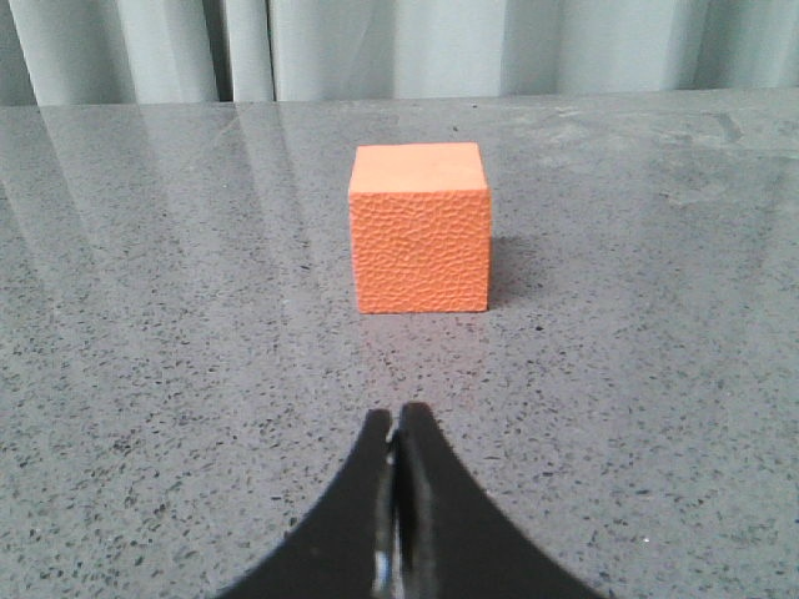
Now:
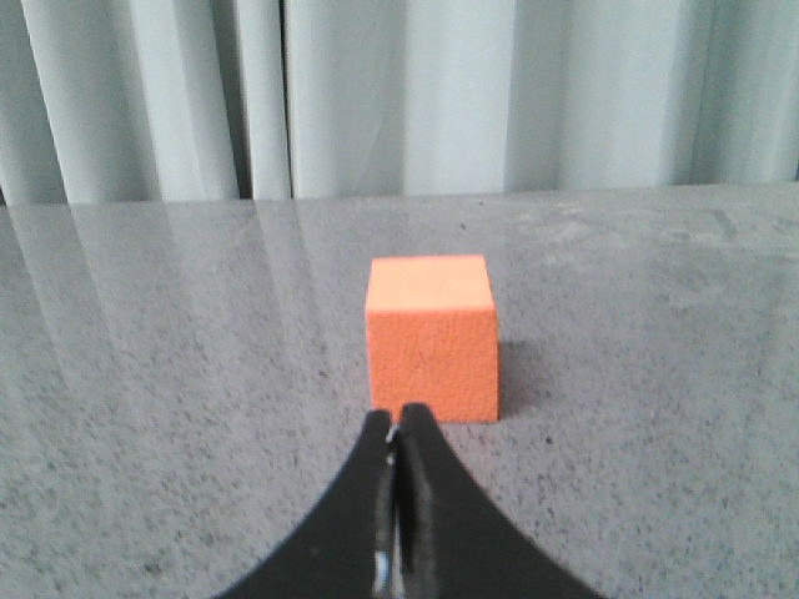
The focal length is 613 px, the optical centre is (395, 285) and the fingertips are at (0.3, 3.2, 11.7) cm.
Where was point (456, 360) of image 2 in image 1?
[445, 244]
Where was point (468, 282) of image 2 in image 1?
[460, 166]
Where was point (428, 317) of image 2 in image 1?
[416, 200]
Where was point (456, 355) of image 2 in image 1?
[445, 239]
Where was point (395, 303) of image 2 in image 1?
[381, 186]
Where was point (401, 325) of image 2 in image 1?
[387, 208]
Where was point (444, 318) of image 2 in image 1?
[434, 201]
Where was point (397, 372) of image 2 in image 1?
[382, 257]
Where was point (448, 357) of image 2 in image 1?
[437, 242]
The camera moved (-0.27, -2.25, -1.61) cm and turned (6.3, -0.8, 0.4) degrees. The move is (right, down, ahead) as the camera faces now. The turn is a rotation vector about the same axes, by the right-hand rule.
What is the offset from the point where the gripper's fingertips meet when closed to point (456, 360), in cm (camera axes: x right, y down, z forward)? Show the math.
In image 1: (445, 244)
Lens distortion: small
Without the rotation = (445, 244) rotated by (-6.3, 0.8, -0.4) degrees = (454, 311)
Shift in y = 311 - 360 = -49 px
Pixels from centre = 311 - 285 = 26 px
Depth = (focal length × move down - pixels from centre × move ahead) / shift = (613 × (-2.25) - 26 × (-1.61)) / (-49) = (-1379.25 - (-41.86)) / (-49) = -1337.39 / (-49) = 27.3 cm
Right of the camera = (x - centre x) × depth / focal length = (456 - 395) × 27.3 / 613 = 2.7 cm
Down from the camera = (y - centre y) × depth / focal length = (360 - 285) × 27.3 / 613 = 3.3 cm
Offset = (right, down, depth) - fingertips = (2.7, 3.3, 27.3) - (0.3, 3.2, 11.7) = (2.4, 0.1, 15.6) cm
Would the fingertips close on that exact spot? no
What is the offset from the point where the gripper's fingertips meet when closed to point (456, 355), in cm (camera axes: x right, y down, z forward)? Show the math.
In image 1: (445, 239)
Lens distortion: small
Without the rotation = (445, 239) rotated by (-6.3, 0.8, -0.4) degrees = (453, 306)
Shift in y = 306 - 355 = -49 px
Pixels from centre = 306 - 285 = 21 px
Depth = (focal length × move down - pixels from centre × move ahead) / shift = (613 × (-2.25) - 21 × (-1.61)) / (-49) = (-1379.25 - (-33.81)) / (-49) = -1345.44 / (-49) = 27.5 cm
Right of the camera = (x - centre x) × depth / focal length = (456 - 395) × 27.5 / 613 = 2.7 cm
Down from the camera = (y - centre y) × depth / focal length = (355 - 285) × 27.5 / 613 = 3.1 cm
Offset = (right, down, depth) - fingertips = (2.7, 3.1, 27.5) - (0.3, 3.2, 11.7) = (2.4, -0.1, 15.8) cm
Would the fingertips close on that exact spot? no
